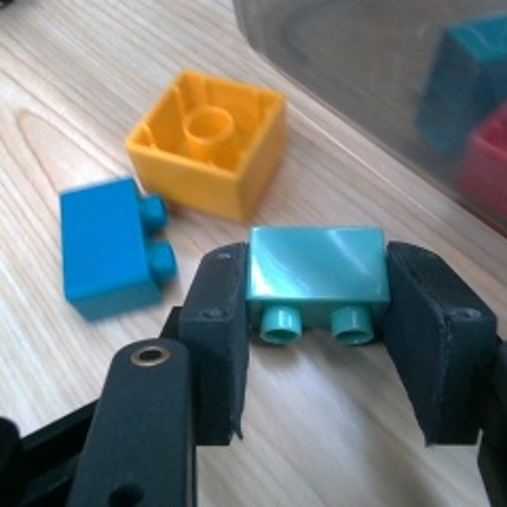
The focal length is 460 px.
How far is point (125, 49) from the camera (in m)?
0.172
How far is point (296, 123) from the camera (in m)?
0.148
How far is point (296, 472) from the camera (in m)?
0.095
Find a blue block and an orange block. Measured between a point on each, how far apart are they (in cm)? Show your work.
Blue block: at (117, 265), depth: about 10.5 cm
Orange block: at (208, 142), depth: about 11.6 cm
Gap across the image: about 3.6 cm
Depth gap = 11.6 - 10.5 = 1.1 cm
Straight-line distance = sqrt(gap across the image^2 + depth gap^2) = sqrt(3.6^2 + 1.1^2) = 3.8 cm
